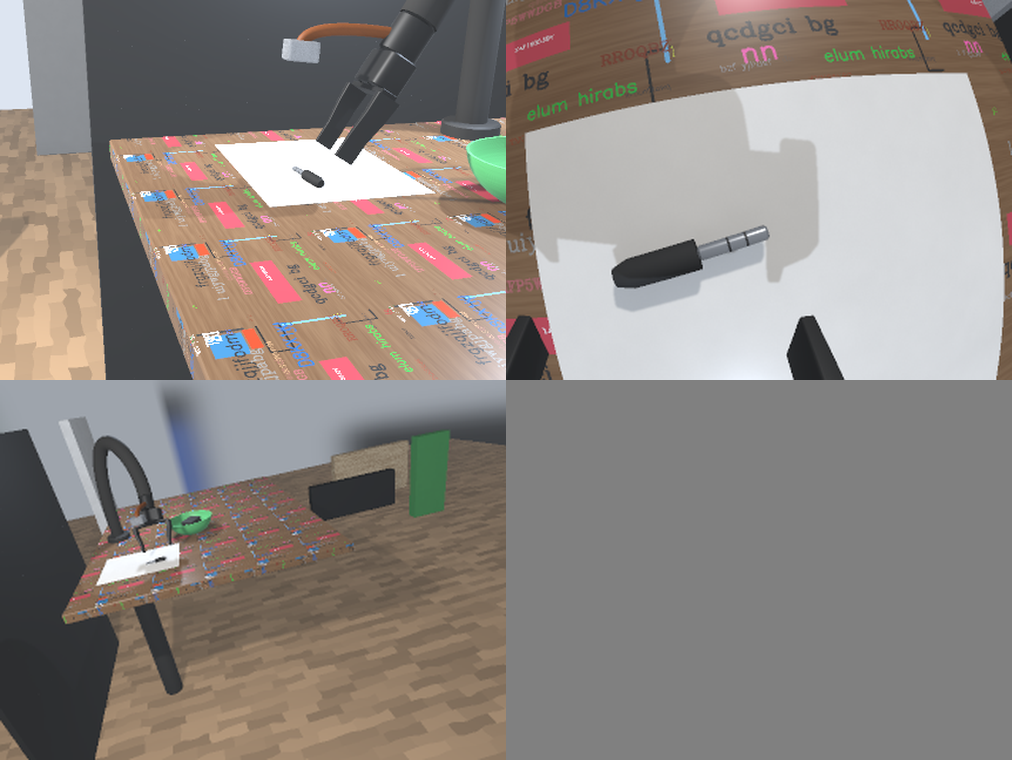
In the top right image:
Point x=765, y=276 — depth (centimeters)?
13.8 cm
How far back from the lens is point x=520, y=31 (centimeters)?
13.2 cm
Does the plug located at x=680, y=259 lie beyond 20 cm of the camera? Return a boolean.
false
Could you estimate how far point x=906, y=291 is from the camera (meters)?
0.148 m
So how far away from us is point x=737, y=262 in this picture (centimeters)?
13.7 cm
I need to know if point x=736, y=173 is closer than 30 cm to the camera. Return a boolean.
true
